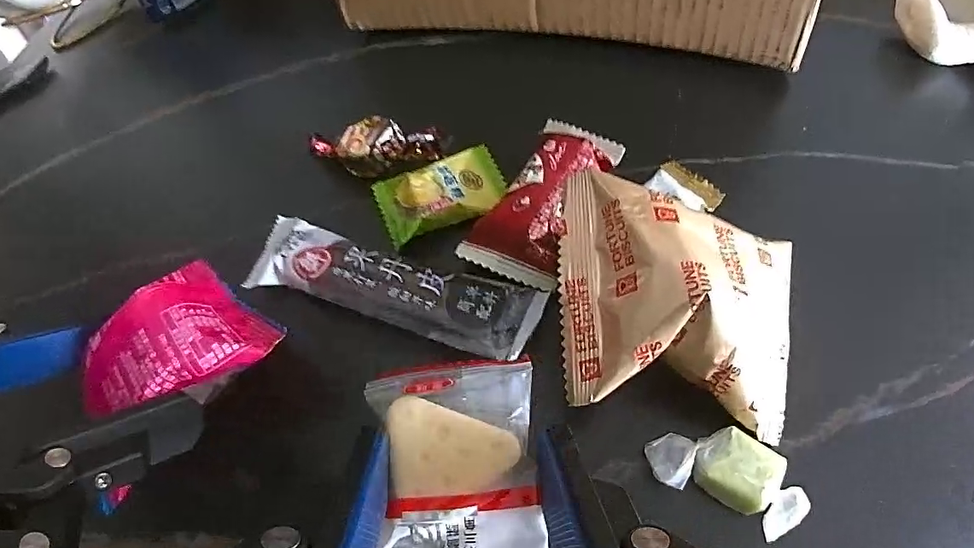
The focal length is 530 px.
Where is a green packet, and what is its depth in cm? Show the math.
Position in the image: (463, 186)
Edge pixels: (383, 217), (500, 172)
Apparent size = √((500 − 383)² + (217 − 172)²) = 125 px
True size ≈ 4.7 cm
Depth = focal length × true size / apparent size = 530 × 4.7 / 125 = 19.9 cm
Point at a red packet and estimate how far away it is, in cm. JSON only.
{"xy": [515, 240], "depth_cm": 16.7}
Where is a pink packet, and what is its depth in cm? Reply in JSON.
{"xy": [183, 332], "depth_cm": 13.1}
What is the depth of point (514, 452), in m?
0.12
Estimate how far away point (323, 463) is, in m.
0.15
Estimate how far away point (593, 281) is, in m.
0.14
